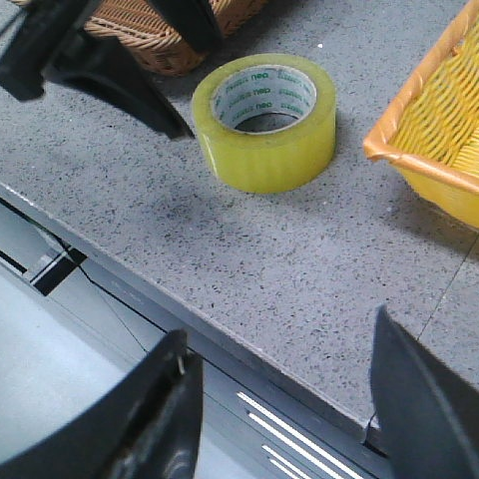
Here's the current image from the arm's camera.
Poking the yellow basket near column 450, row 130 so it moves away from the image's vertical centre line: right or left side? left
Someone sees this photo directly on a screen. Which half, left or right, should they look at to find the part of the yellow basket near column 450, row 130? right
